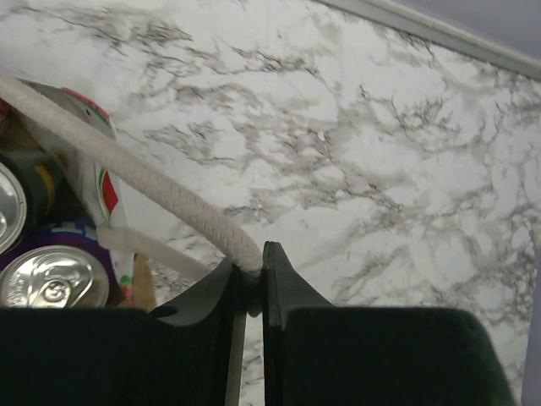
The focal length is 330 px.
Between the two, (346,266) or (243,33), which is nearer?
(243,33)

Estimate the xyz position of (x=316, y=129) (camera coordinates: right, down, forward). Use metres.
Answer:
(0.049, -0.089, 0.380)

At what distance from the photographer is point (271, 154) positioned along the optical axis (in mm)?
359

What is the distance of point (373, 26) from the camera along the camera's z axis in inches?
15.79

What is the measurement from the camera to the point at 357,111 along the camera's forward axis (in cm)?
40.2

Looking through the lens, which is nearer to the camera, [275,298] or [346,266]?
[275,298]

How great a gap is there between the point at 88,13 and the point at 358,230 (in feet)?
1.173

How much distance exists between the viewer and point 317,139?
0.382m

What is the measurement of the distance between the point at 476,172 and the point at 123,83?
0.506 m

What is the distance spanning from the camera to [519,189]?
0.571m

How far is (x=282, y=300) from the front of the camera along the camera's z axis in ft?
0.266

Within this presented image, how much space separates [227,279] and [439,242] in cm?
47.4

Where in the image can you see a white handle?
[153, 181]

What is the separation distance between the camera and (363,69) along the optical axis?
401mm

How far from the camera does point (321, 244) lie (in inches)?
15.71

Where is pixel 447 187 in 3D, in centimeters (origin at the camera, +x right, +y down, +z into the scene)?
(25.8, -3.0, 48.9)

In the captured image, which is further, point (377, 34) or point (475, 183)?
point (475, 183)

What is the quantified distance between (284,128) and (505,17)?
352mm
